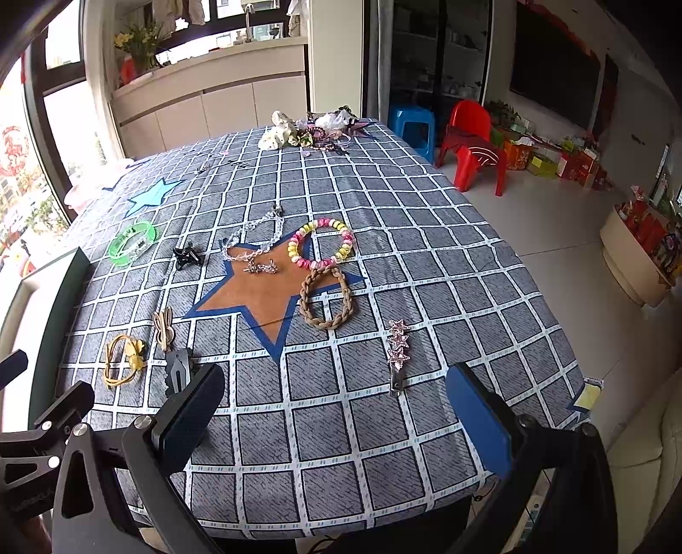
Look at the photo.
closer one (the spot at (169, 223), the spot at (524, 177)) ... the spot at (169, 223)
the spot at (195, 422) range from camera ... 2.9 inches
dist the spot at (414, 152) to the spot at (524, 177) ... 83.7 inches
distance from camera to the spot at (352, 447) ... 5.8 inches
